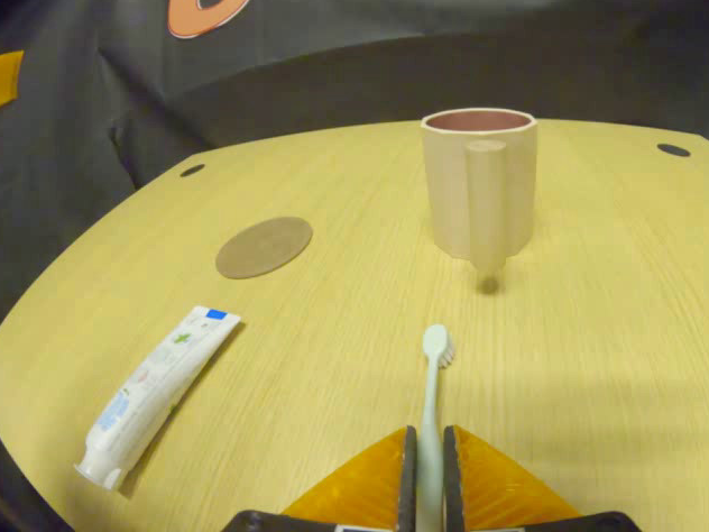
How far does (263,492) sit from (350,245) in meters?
0.21

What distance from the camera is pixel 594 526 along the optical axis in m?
0.05

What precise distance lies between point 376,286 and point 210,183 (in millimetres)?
410

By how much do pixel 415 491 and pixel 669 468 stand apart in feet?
0.39

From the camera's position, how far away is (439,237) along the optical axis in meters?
0.25

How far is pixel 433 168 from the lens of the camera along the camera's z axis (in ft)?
0.71

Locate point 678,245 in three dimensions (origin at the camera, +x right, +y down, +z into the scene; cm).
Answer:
(24.5, -2.3, 19.3)

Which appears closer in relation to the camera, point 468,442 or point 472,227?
point 468,442

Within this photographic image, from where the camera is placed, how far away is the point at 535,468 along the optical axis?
115 millimetres

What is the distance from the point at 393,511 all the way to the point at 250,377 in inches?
5.26

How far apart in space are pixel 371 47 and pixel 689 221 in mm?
541

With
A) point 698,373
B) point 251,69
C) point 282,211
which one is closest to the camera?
point 698,373

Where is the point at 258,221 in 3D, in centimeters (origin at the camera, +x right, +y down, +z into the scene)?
(-10.0, -5.1, 35.7)

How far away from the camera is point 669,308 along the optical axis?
0.499ft

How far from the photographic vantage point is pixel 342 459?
14.4 cm

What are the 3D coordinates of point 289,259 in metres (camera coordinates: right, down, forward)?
(-0.051, -0.006, 0.280)

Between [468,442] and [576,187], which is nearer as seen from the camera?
[468,442]

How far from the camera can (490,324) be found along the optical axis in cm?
18.7

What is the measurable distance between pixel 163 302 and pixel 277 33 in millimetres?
561

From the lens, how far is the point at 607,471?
0.10m

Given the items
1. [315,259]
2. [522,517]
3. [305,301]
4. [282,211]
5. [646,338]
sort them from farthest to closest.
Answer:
1. [282,211]
2. [315,259]
3. [305,301]
4. [646,338]
5. [522,517]

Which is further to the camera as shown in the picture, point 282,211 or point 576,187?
point 282,211

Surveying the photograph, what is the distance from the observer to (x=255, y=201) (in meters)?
0.41
